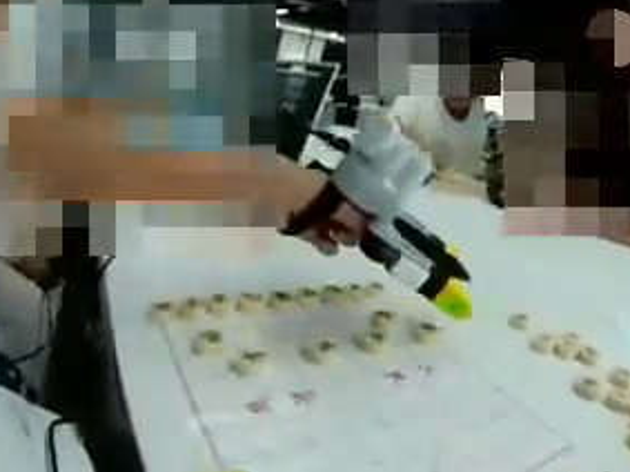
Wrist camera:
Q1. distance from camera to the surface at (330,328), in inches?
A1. The depth is 17.6 inches.

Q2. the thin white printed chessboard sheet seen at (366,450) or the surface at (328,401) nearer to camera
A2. The thin white printed chessboard sheet seen at (366,450).

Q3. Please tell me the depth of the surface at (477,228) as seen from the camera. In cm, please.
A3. I'd estimate 91.0 centimeters.

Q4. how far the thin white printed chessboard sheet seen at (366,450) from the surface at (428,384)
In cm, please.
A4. approx 10.7 centimeters

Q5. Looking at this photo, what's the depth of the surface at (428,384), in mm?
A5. Maybe 374 millimeters.

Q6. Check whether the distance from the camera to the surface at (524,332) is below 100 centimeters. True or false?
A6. true

